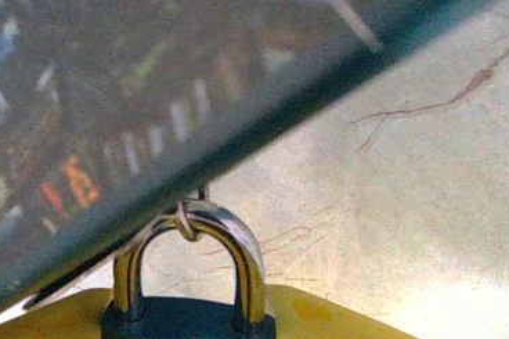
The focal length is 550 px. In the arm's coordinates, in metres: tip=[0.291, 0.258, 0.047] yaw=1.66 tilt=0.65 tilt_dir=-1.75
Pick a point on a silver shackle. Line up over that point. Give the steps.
Silver shackle: at (209, 220)
Spot straight below the gripper: (281, 231)
Gap right in the image ~ 0.010 m, ignoring height (the point only appears left of the landing spot because of the viewpoint)
Gap up in the image ~ 0.025 m
Image right, in the arm's axes = (cos(yaw), sin(yaw)) = (cos(1.66), sin(1.66)) = (-0.089, 0.996)
Image up, in the arm's axes = (-sin(yaw), cos(yaw)) = (-0.996, -0.089)
Move = gap right * image right + gap up * image up = 0.010 * (-0.089, 0.996) + 0.025 * (-0.996, -0.089) = (-0.026, 0.008) m
Target = tip + move = (0.291, 0.258) + (-0.026, 0.008) = (0.265, 0.266) m
Distance to move = sqrt((-0.026)**2 + 0.008**2) = 0.027 m
Lined up to begin with (within 0.02 m)? 0.027 >= 0.02, so no
